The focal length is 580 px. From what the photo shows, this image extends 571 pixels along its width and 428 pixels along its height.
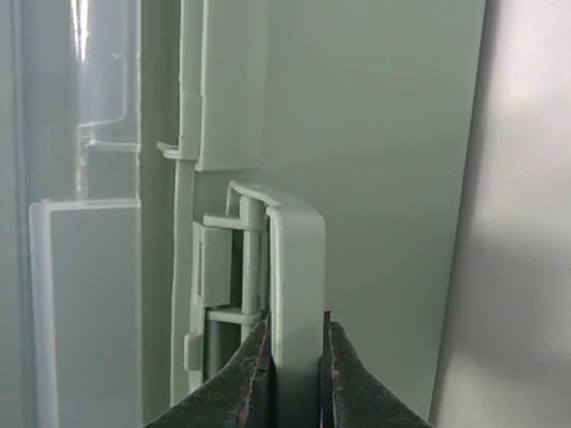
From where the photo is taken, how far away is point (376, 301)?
196 millimetres

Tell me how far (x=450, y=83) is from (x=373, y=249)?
2.43 inches

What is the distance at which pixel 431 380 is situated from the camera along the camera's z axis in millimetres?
217

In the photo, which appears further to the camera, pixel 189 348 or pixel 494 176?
pixel 494 176

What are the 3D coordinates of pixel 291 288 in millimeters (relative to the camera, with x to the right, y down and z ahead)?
(1, 14, 110)

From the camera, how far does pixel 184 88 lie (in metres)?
0.146

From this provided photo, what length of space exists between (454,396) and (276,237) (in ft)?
0.443

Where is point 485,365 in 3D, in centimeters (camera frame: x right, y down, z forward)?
(7.1, 5.4, 19.5)

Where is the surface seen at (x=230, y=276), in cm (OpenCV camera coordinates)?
(-1.4, 1.6, 14.7)

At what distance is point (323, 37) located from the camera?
0.545 ft

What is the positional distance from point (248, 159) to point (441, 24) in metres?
0.083

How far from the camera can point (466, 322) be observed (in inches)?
8.09

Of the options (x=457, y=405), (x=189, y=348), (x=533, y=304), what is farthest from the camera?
(x=457, y=405)

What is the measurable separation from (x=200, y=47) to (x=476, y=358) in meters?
0.140

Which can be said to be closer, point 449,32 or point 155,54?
point 155,54

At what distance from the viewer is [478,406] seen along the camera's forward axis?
7.79 inches

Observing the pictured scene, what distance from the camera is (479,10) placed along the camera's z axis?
0.196 m

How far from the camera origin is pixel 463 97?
198 millimetres

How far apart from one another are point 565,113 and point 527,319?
65mm

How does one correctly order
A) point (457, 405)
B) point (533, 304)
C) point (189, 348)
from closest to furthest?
point (189, 348) → point (533, 304) → point (457, 405)

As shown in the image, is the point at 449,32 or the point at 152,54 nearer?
the point at 152,54

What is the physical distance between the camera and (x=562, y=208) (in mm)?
168

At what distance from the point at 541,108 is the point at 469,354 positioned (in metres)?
0.089
